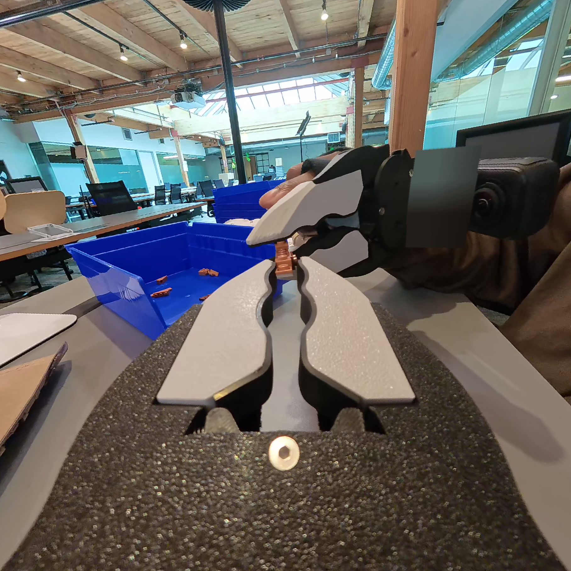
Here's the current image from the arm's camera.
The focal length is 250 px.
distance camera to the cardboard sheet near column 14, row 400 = 23.8 centimetres
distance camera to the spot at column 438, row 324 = 30.2 centimetres
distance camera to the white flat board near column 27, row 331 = 36.2 centimetres
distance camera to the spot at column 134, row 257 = 47.1 centimetres
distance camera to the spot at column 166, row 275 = 52.6 centimetres
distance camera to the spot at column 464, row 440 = 5.6 centimetres
